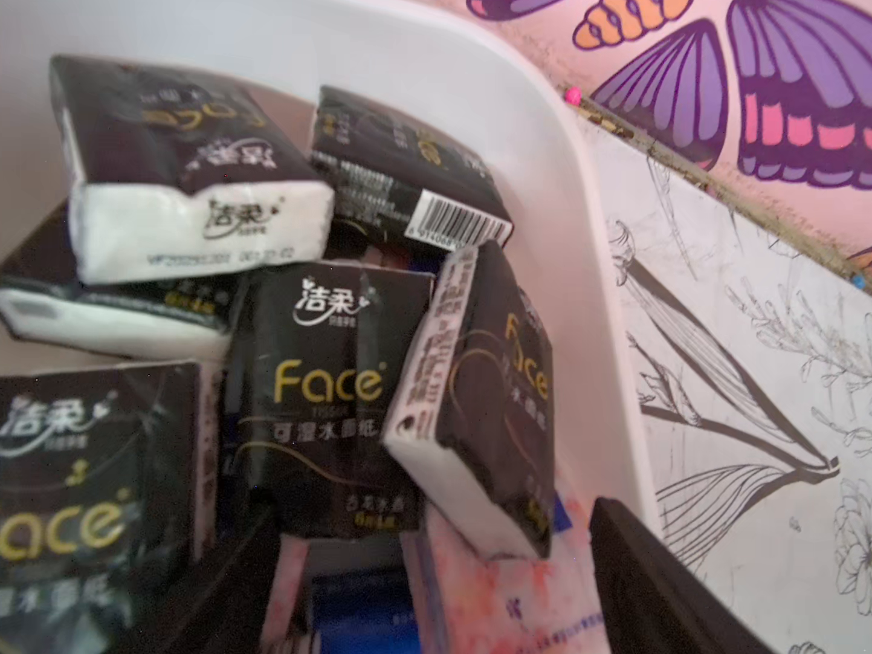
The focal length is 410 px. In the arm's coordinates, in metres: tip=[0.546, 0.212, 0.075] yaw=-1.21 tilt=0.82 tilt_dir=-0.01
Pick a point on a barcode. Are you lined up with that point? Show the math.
Barcode: pixel (444, 223)
Going straight down, the gripper lands at: (438, 525)
Error right in the image ≈ 0.003 m
Error up in the image ≈ 0.074 m
Image right, in the arm's axes = (cos(yaw), sin(yaw)) = (cos(-1.21), sin(-1.21)) = (0.353, -0.936)
Image up, in the arm's axes = (-sin(yaw), cos(yaw)) = (0.936, 0.353)
Move = error right · image right + error up · image up = 0.003 · (0.353, -0.936) + 0.074 · (0.936, 0.353) = (0.070, 0.023) m
Goal = tip + move = (0.546, 0.212) + (0.070, 0.023) = (0.616, 0.235) m
Length of the move = √(0.070² + 0.023²) = 0.074 m
Lined up (within 0.02 m)? 0.074 ≥ 0.02, so no
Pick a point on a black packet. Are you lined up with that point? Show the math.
Black packet: pixel (416, 186)
Going straight down, the gripper lands at: (438, 525)
Error right in the image ≈ -0.007 m
Error up in the image ≈ 0.081 m
Image right, in the arm's axes = (cos(yaw), sin(yaw)) = (cos(-1.21), sin(-1.21)) = (0.353, -0.936)
Image up, in the arm's axes = (-sin(yaw), cos(yaw)) = (0.936, 0.353)
Move = error right · image right + error up · image up = -0.007 · (0.353, -0.936) + 0.081 · (0.936, 0.353) = (0.073, 0.035) m
Goal = tip + move = (0.546, 0.212) + (0.073, 0.035) = (0.619, 0.247) m
Length of the move = √(0.073² + 0.035²) = 0.081 m
Lined up (within 0.02 m)? 0.081 ≥ 0.02, so no
